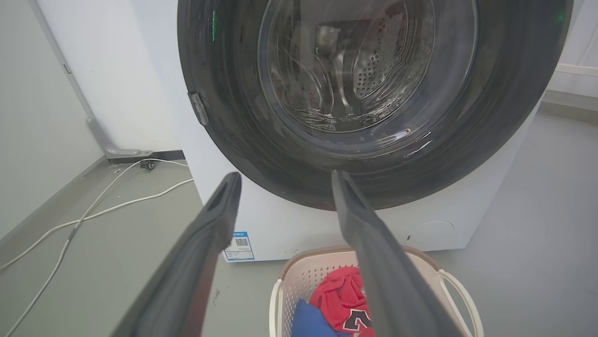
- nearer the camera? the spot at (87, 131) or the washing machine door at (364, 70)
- The washing machine door at (364, 70)
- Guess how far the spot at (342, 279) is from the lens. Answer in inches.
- ~18.2 inches
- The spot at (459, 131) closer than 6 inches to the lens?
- No
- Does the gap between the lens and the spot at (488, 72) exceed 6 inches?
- Yes
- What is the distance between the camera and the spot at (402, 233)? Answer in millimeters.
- ~525 millimeters
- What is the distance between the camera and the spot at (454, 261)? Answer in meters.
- ~0.568 meters
